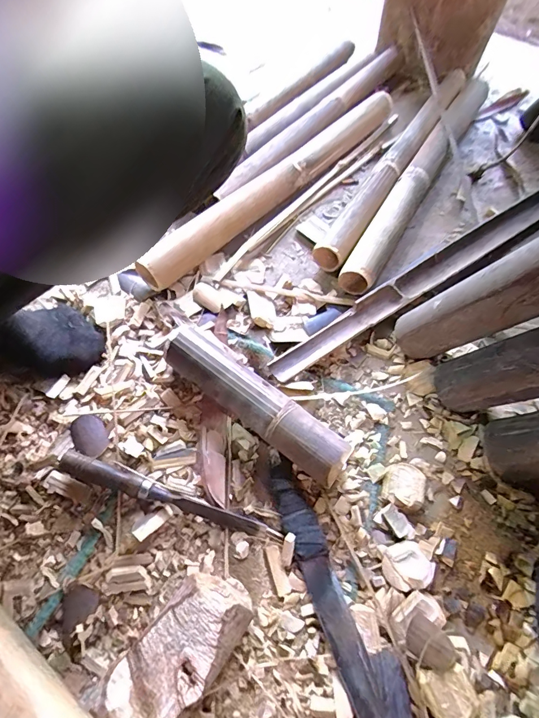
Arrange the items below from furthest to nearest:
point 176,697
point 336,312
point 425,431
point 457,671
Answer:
1. point 336,312
2. point 425,431
3. point 457,671
4. point 176,697

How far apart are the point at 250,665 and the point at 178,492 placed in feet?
0.602

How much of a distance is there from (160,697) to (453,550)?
1.056 feet

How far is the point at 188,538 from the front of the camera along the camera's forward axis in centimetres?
45.7

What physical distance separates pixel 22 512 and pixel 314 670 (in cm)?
35.5

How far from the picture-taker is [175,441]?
0.509 meters

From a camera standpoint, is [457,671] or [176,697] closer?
[176,697]

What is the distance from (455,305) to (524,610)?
32.7cm

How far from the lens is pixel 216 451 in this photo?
0.497 meters

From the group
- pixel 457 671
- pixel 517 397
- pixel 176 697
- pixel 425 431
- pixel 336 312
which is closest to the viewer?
pixel 176 697

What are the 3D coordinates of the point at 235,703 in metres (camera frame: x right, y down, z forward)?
(-0.032, 0.322, 0.383)

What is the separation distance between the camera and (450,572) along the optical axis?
0.440 metres

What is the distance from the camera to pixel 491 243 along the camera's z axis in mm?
654

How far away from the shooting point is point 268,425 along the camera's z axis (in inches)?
18.45

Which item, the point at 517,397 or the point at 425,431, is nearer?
the point at 517,397

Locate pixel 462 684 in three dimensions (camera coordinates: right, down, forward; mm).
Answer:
(177, 300, 378)

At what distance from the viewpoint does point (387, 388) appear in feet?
1.797

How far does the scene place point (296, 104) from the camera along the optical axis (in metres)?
0.822

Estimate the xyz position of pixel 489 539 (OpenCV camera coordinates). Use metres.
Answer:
(0.245, 0.201, 0.456)

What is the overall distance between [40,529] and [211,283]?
387 mm

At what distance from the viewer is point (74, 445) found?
0.501 metres

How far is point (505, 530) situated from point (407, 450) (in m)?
0.133

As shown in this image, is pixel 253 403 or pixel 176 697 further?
pixel 253 403
